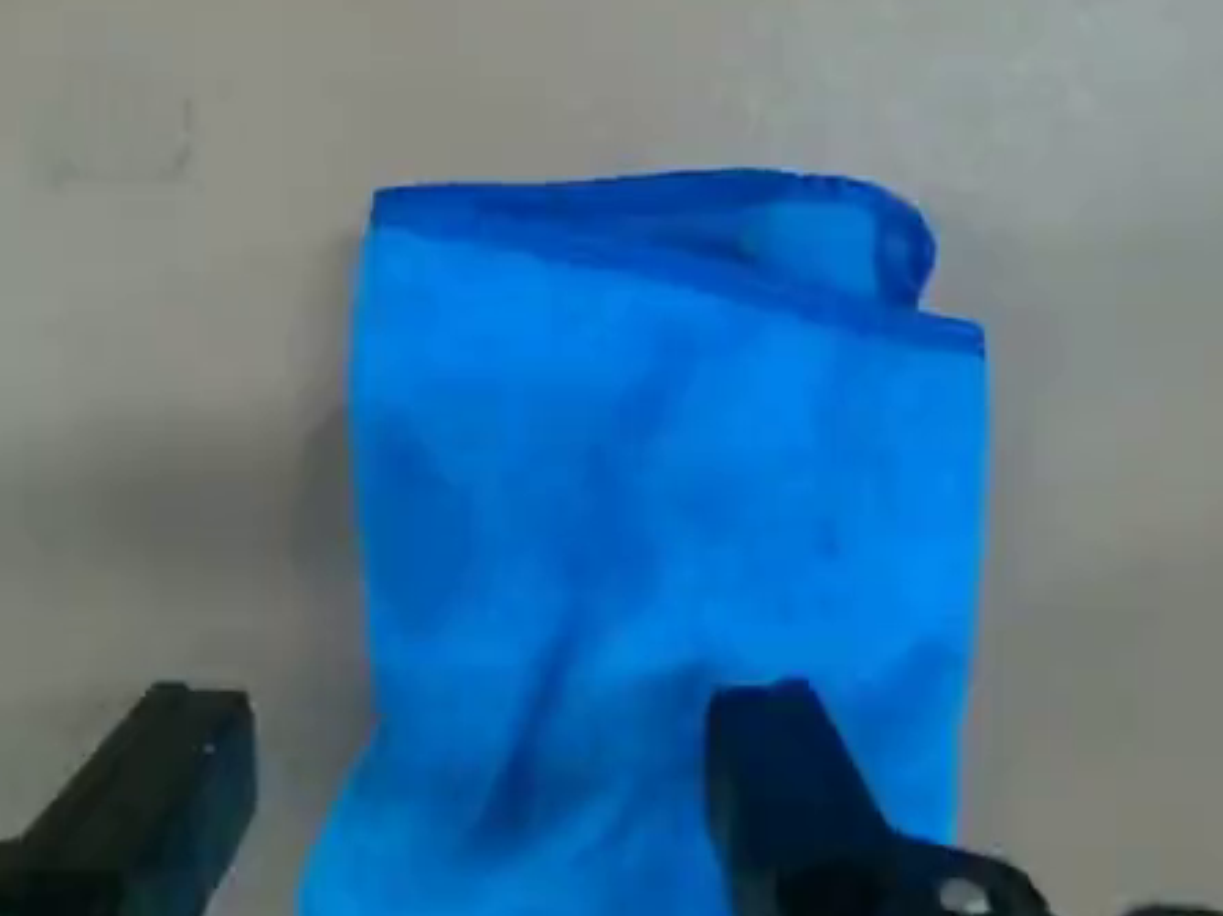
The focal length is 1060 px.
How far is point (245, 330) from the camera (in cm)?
20.5
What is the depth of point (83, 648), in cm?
21.2
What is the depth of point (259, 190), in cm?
20.3
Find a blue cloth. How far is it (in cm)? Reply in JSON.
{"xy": [654, 580], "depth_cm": 16.7}
